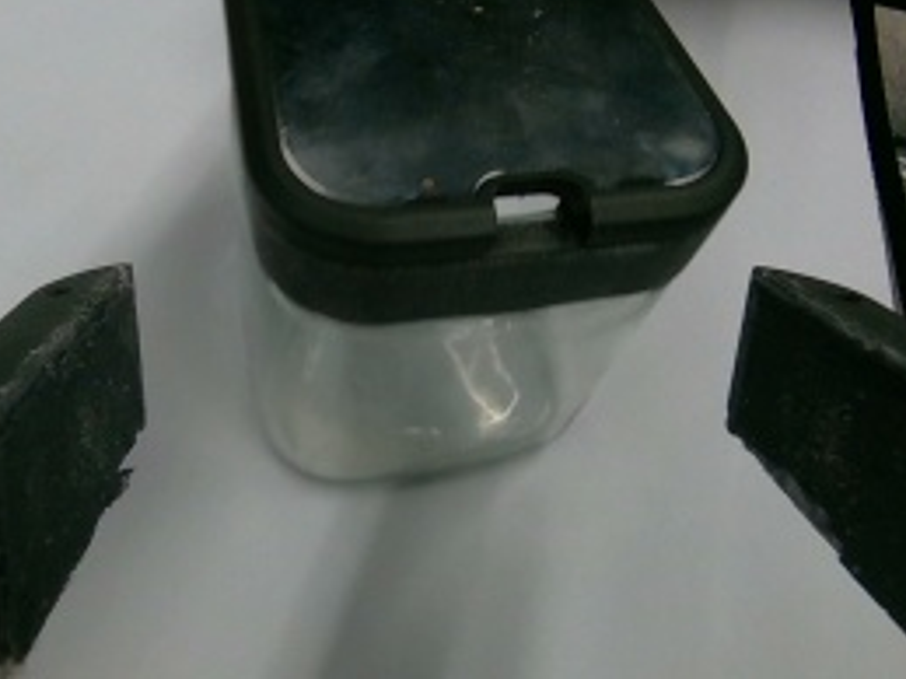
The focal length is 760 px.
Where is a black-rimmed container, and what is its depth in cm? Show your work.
Position in the image: (491, 141)
Endpoints: (250, 207), (743, 177)
Apparent span = √((743 − 250)² + (207 − 177)²) = 494 px
Actual span ≈ 7.3 cm
Distance from the camera = focal length × actual span ÷ apparent span = 760 × 7.3 ÷ 494 = 11.2 cm
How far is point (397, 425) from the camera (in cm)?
14.6
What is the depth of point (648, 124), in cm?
11.7
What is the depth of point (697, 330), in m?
0.20
